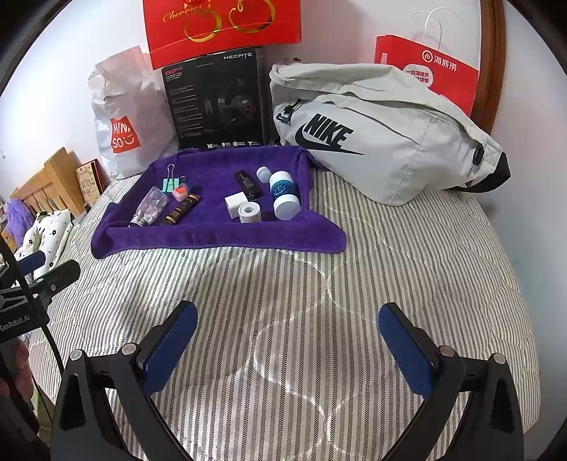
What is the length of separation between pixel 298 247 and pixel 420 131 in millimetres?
223

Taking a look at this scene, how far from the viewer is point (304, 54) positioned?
33.8cm

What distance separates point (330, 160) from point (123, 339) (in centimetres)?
40.4

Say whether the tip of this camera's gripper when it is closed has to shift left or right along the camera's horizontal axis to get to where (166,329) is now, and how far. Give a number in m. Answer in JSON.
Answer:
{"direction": "left", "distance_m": 0.052}

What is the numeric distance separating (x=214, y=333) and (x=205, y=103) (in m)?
0.430

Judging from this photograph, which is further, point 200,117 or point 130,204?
point 200,117

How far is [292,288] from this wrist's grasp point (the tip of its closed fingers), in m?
0.112

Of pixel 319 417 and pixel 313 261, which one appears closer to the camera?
pixel 319 417

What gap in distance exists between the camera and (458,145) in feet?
0.673

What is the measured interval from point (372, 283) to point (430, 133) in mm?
206

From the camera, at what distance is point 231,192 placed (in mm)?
348

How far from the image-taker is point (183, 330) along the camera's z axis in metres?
0.087

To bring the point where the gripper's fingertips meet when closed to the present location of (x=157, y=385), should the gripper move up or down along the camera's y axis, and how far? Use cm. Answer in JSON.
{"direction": "down", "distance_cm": 1.8}

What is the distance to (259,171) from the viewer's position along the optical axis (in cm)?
35.0

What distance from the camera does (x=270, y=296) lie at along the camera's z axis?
0.234 metres

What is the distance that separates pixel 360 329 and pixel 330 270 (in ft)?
0.261

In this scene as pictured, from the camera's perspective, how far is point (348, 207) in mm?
323

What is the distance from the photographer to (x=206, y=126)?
16.20 inches

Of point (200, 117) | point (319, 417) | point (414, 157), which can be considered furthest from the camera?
point (200, 117)

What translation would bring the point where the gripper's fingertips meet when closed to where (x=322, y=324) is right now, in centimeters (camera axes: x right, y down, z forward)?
(3.4, 4.9, 8.1)

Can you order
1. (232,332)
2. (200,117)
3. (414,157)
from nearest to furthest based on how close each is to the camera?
(232,332) < (414,157) < (200,117)

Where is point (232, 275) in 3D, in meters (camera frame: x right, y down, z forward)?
(-0.067, 0.041, 0.253)

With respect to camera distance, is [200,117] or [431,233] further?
[200,117]

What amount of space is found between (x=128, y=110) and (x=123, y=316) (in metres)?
0.385

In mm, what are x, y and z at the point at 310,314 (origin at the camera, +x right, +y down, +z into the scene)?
(23, 77, 218)

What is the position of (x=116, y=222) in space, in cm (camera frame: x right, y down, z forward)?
(-29.0, -3.1, 28.1)

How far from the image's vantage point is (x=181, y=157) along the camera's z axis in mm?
391
